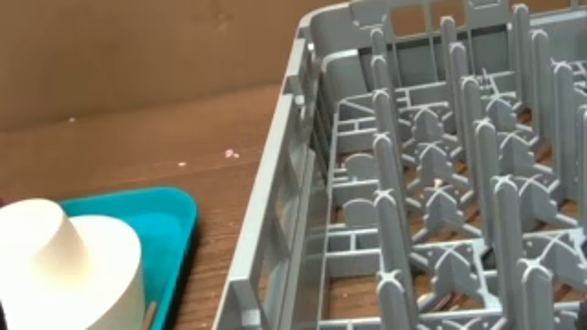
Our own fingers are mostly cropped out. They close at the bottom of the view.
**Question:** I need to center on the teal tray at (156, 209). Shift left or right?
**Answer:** left

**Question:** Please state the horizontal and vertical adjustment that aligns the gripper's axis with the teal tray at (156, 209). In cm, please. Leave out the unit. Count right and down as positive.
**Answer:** (-10.5, 19.8)

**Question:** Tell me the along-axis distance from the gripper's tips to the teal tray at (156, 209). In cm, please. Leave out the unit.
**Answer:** 31.7

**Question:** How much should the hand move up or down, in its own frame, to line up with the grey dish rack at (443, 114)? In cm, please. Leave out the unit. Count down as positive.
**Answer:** 13.6

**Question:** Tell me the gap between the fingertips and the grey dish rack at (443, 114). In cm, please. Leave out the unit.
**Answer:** 40.7

